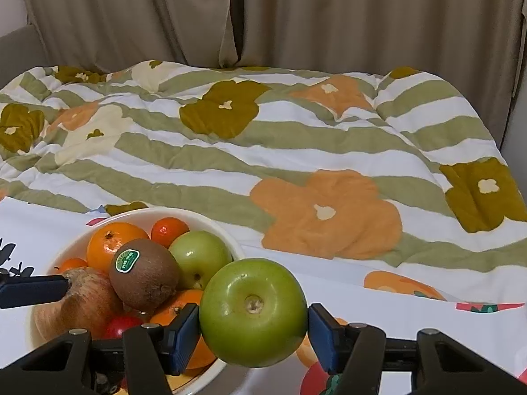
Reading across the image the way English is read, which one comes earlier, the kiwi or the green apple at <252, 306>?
the kiwi
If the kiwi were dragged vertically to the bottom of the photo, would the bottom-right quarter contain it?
no
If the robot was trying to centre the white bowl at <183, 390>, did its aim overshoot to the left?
no
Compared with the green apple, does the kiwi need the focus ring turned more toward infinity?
yes
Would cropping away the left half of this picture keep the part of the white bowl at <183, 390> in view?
no
